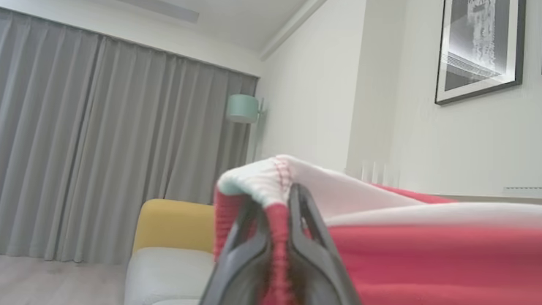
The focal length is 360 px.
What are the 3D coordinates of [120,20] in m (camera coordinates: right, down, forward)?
(-1.380, -1.209, 3.332)

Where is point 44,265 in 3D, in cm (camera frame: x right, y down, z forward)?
(-179.7, 89.5, 279.2)

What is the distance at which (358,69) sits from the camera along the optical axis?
1956 millimetres

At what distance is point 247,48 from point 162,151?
53.29 inches

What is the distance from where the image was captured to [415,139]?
71.10 inches

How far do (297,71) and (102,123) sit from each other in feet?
5.985

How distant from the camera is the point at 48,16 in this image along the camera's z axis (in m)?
3.132

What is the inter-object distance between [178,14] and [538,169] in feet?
9.903

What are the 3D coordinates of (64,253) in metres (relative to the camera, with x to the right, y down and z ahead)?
(-1.777, 0.873, 3.051)

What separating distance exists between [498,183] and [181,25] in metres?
3.069

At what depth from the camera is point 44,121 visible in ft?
10.157

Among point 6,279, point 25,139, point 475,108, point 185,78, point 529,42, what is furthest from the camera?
point 185,78

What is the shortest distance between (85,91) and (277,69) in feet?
5.695

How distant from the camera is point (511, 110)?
135.8 cm

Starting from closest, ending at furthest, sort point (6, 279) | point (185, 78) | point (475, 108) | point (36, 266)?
point (475, 108) < point (6, 279) < point (36, 266) < point (185, 78)

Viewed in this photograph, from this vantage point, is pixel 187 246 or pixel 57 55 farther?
pixel 57 55

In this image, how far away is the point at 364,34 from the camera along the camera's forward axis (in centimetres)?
199.1

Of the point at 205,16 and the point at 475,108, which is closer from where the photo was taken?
the point at 475,108

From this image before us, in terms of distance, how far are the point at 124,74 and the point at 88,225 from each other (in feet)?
4.610

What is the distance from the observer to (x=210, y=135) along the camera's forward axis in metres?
3.602

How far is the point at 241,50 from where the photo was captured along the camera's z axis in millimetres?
3727

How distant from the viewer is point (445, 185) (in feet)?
5.142
